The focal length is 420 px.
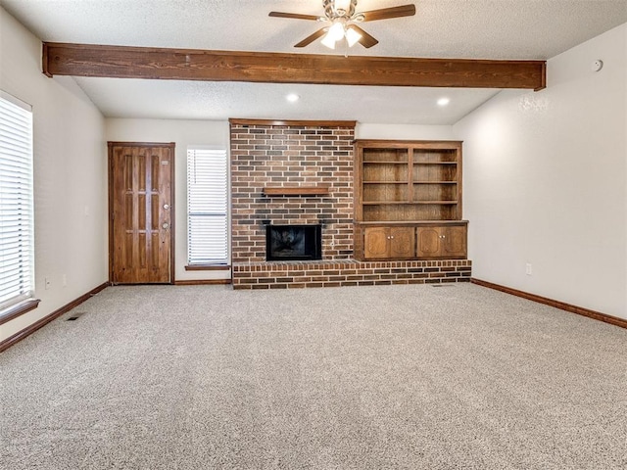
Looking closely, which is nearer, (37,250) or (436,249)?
(37,250)

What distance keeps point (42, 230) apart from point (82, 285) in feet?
4.33

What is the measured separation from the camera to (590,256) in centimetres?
405

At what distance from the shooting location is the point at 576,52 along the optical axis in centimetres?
418

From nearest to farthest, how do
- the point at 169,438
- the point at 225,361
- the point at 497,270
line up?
1. the point at 169,438
2. the point at 225,361
3. the point at 497,270

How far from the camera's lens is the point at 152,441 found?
1.83 metres

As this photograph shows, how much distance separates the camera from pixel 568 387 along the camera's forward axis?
240 cm

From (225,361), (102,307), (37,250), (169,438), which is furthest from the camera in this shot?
(102,307)

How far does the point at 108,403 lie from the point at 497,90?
5523mm

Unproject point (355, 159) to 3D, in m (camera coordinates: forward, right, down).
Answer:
(6.38, 0.64, -1.17)

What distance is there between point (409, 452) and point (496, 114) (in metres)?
5.02

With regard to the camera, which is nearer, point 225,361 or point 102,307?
point 225,361

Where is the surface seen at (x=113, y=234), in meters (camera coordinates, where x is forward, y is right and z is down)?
(6.02, -2.90, -0.01)

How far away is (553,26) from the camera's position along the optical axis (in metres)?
3.75

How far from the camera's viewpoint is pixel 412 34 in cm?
388

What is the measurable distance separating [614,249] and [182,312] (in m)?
4.22

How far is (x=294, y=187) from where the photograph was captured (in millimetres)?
6172

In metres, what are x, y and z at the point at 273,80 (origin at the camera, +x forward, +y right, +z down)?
(4.32, -0.41, -1.60)

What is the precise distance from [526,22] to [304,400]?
12.0 feet

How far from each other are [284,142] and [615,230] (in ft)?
13.9

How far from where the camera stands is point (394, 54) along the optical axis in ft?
14.3

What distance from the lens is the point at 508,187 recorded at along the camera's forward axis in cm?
531

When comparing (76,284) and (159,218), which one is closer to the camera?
(76,284)
